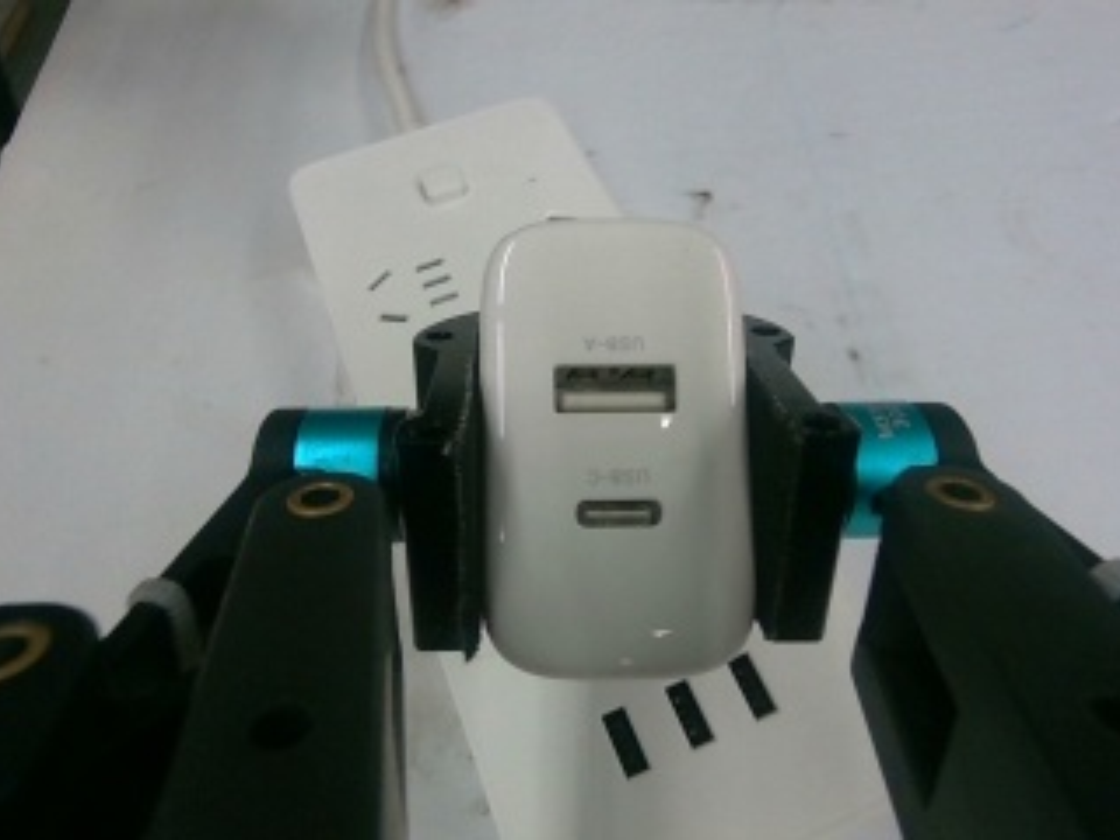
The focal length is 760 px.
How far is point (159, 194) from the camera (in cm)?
27.4
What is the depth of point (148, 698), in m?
0.062
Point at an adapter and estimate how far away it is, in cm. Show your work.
Pixel: (610, 323)
Opposite edges: (609, 220), (622, 675)
Size in the image = √((622 - 609)² + (675 - 220)²) = 455 px
Actual size ≈ 5.9 cm
Distance from the camera = focal length · actual size / size in the image = 760 · 5.9 / 455 = 9.9 cm
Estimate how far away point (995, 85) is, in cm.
27.9
